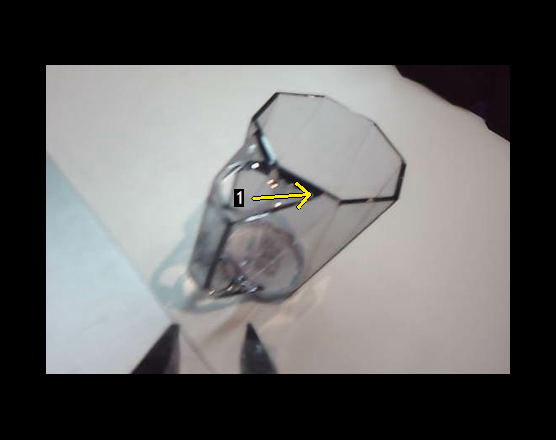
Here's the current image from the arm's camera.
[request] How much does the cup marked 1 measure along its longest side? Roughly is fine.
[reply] 12 cm
